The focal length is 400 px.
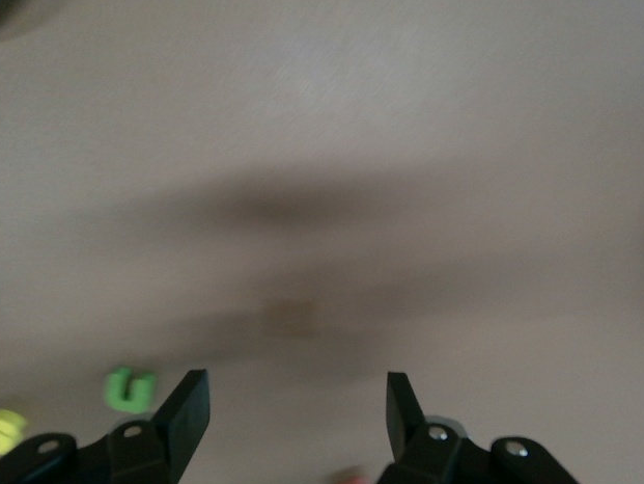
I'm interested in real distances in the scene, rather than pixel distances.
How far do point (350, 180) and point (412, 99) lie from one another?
5.1cm

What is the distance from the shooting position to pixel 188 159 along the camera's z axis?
0.684ft

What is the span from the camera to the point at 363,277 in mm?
223

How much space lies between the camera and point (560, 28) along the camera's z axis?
0.19 metres

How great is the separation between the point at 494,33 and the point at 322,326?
17.5 cm

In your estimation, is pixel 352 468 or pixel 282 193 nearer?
pixel 282 193

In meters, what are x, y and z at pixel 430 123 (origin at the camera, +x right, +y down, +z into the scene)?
(0.055, -0.060, 0.202)

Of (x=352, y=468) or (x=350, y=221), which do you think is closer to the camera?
(x=350, y=221)

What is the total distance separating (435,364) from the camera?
234 mm

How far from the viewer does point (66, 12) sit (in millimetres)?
192

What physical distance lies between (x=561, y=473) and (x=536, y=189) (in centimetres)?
15.3

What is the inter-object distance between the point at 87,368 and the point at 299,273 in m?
0.14

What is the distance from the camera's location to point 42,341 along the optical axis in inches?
9.21

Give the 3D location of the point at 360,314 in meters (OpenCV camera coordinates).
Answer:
(0.022, 0.041, 0.228)

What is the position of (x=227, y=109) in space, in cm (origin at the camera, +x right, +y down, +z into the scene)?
(-4.8, -6.7, 20.2)

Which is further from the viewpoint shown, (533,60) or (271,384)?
(271,384)

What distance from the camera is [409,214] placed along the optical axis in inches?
8.42

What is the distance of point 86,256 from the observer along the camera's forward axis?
222mm

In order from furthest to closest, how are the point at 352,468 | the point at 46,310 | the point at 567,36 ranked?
the point at 352,468
the point at 46,310
the point at 567,36

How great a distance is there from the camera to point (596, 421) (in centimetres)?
24.2

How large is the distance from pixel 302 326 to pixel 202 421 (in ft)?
0.30

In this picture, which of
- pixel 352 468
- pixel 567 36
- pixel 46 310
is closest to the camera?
pixel 567 36

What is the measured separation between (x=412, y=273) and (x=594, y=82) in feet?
0.43
